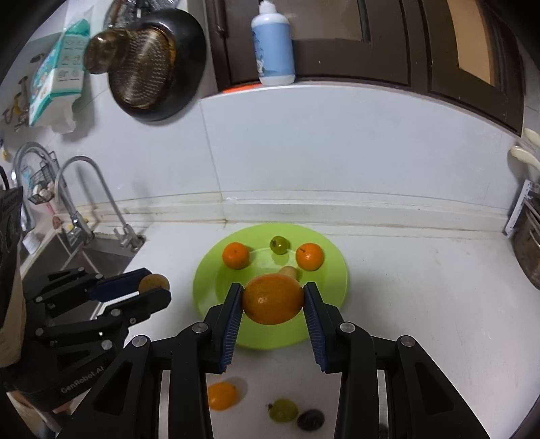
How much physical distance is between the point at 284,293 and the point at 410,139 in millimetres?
323

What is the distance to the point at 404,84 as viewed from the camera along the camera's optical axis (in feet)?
0.81

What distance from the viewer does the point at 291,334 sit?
0.21 metres

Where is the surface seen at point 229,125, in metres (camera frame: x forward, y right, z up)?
(0.305, -0.071, 0.175)

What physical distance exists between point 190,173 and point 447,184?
1.663 feet

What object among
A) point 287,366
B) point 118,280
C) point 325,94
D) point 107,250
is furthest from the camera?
point 107,250

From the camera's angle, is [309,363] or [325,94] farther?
[325,94]

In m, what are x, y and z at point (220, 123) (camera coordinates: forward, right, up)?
(0.305, -0.088, 0.180)

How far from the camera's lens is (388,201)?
1.110 feet

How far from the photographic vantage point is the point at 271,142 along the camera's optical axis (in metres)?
0.32

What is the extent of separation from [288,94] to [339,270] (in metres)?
0.27

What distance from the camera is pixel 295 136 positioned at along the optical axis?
0.30 m

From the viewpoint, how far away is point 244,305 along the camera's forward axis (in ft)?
0.35

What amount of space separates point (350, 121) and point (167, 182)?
37.4 cm

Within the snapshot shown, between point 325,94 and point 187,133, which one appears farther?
point 187,133

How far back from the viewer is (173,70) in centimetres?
21.2

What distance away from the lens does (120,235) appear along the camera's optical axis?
366 millimetres

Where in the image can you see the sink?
(84,257)
